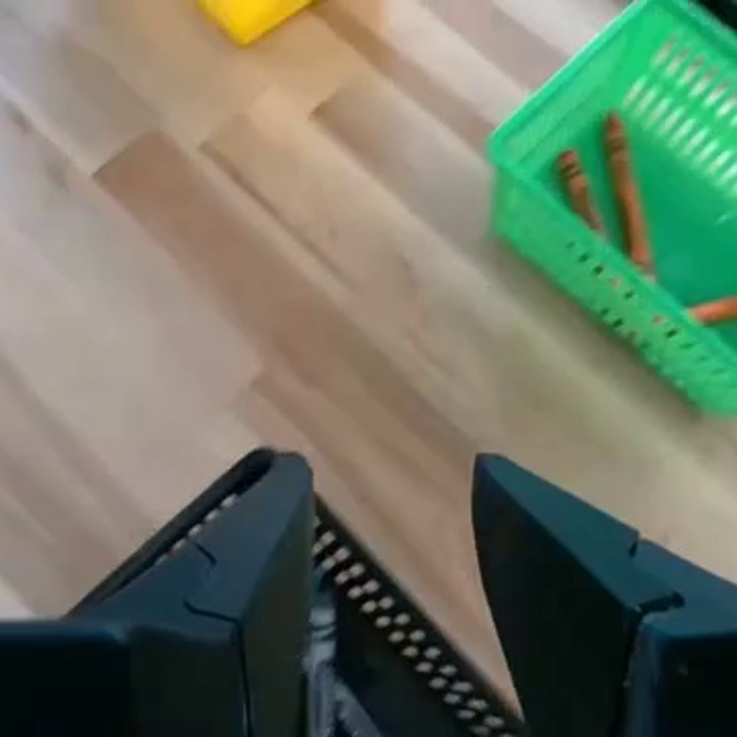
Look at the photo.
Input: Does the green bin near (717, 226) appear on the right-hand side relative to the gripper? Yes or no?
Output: Yes
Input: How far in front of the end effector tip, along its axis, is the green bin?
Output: 8.2 inches
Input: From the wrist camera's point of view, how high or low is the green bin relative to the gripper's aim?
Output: Up by 0.4 inches
